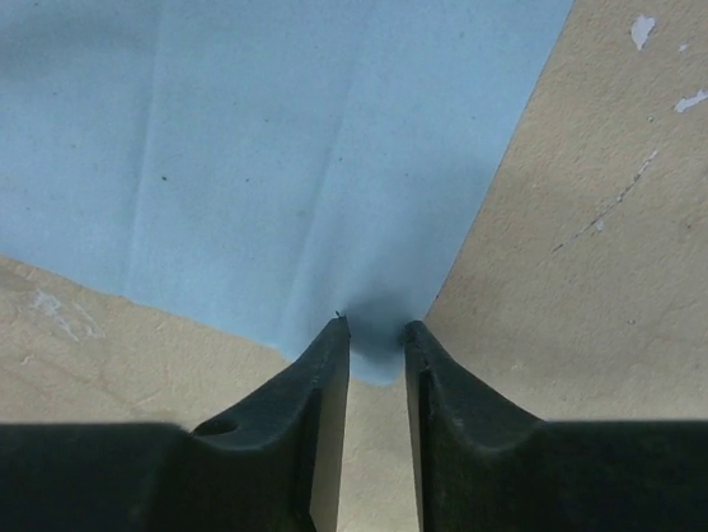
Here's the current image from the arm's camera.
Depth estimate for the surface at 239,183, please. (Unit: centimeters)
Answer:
14.0 centimeters
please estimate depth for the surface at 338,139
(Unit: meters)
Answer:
0.133 meters
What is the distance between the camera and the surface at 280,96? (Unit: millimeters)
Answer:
131 millimeters
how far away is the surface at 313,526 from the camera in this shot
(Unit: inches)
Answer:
3.7 inches
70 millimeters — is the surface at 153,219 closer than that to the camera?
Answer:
no
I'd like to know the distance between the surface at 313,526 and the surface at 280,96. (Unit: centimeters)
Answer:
10.1 centimeters
